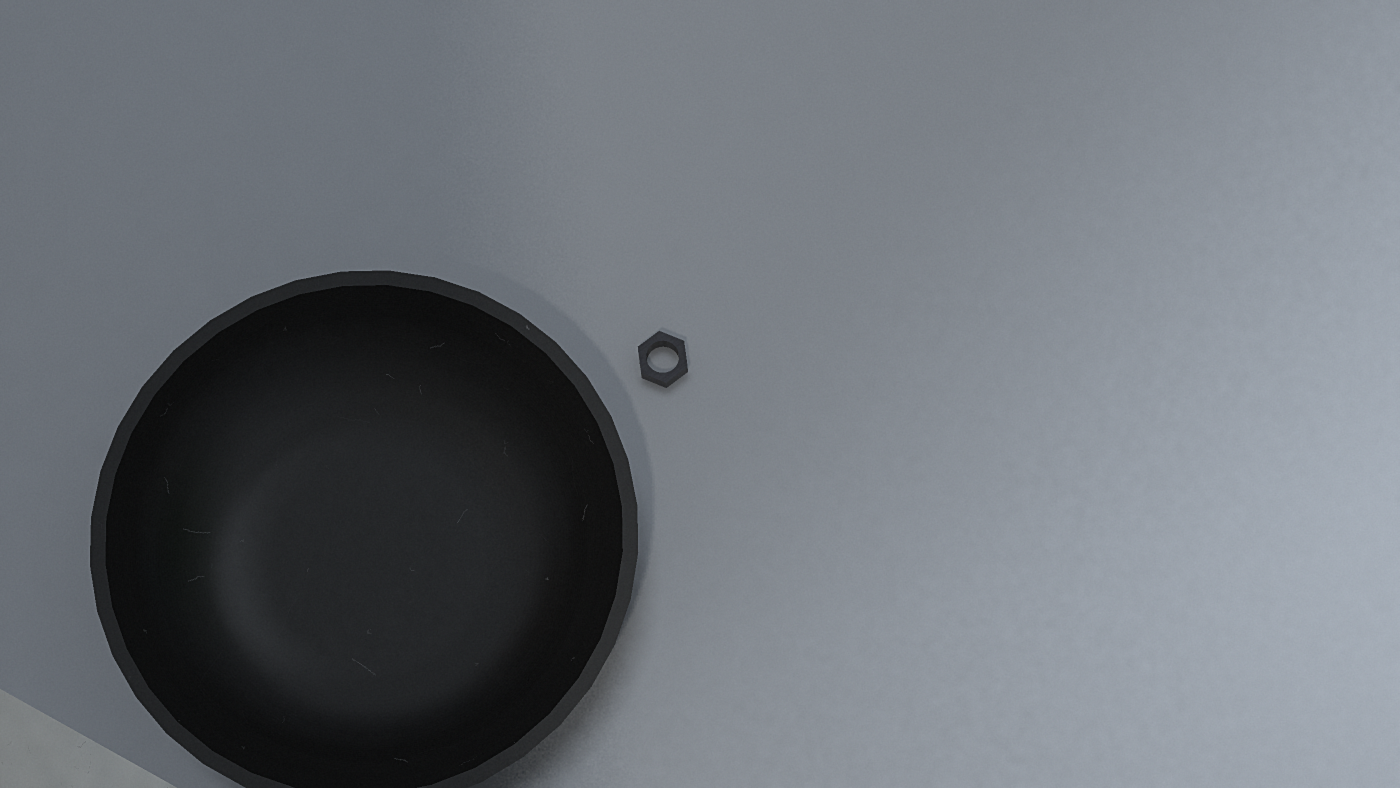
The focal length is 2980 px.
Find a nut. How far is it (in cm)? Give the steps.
Location: (662, 342)
Opposite edges: (659, 331), (666, 387)
Span in the image = sqrt((666 - 659)^2 + (387 - 331)^2) = 56 px
Real span: about 1.2 cm
Distance = focal length * real span / span in the image = 2980 * 1.2 / 56 = 63.9 cm
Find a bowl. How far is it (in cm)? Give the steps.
Location: (364, 536)
Opposite edges: (91, 528), (637, 528)
Span in the image = 637 - 91 = 546 px
Real span: about 10.6 cm
Distance = focal length * real span / span in the image = 2980 * 10.6 / 546 = 57.9 cm
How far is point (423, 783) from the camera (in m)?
0.57
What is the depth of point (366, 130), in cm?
62.6
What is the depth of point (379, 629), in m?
0.60
